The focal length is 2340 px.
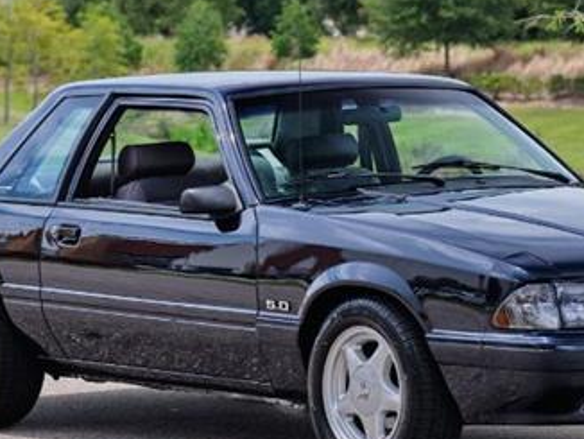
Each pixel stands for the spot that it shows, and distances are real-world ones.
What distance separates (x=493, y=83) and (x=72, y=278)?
69.1m

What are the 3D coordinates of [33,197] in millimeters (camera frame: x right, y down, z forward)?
(-1146, -95, 10402)

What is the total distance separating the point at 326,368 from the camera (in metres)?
8.86

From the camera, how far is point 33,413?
1121 centimetres

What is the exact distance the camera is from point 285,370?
9124 millimetres

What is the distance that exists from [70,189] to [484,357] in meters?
2.63

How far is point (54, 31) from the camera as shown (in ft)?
239

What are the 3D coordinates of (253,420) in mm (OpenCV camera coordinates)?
(-178, 928, 10842)

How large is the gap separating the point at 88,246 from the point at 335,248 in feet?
4.89

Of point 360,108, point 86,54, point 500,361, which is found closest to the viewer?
point 500,361

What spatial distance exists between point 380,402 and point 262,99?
1.67 metres

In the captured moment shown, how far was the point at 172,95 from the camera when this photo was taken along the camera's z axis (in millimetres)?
10078

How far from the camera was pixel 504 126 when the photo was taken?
10.3 meters

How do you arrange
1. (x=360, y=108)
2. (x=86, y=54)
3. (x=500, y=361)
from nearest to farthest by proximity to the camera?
(x=500, y=361) → (x=360, y=108) → (x=86, y=54)

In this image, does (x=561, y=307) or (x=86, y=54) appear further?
(x=86, y=54)

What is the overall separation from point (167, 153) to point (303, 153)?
2.42ft

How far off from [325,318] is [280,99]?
1.20 metres

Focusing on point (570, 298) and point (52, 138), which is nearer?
point (570, 298)

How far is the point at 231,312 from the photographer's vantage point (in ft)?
30.4

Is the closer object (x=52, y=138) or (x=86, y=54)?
(x=52, y=138)

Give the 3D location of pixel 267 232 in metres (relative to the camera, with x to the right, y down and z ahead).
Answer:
(-0.09, 0.05, 9.18)

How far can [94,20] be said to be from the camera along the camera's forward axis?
255 ft

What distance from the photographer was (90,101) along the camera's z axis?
10.5 meters
